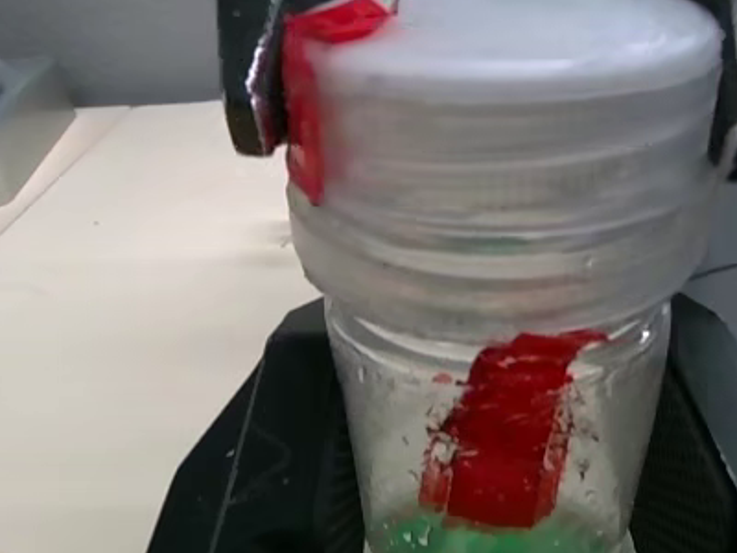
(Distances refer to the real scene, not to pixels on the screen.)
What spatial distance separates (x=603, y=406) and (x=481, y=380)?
0.012 meters

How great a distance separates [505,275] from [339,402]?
2.2 centimetres

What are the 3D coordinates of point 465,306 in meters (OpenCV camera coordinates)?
(0.007, 0.002, 0.055)

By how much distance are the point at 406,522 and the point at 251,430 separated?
0.058 feet

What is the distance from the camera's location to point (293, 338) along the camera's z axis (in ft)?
0.240

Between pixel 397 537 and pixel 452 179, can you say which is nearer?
pixel 452 179

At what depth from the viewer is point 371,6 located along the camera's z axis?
0.059 metres

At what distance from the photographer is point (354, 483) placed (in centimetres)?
6.9

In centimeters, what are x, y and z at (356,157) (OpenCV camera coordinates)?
(-0.1, -0.9, 5.4)

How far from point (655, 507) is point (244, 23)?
0.059 meters

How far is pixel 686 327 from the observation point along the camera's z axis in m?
0.069

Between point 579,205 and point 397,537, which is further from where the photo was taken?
point 397,537

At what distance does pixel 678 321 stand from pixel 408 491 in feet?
0.101

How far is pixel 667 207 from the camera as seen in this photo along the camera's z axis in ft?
0.175

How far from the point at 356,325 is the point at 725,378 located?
33mm

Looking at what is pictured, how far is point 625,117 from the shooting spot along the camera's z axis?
0.162 ft

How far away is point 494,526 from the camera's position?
6.6cm

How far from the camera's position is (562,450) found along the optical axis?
0.202ft

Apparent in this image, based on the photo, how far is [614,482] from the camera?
0.218 feet

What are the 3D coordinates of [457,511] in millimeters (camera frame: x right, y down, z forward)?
(8, 21, 66)
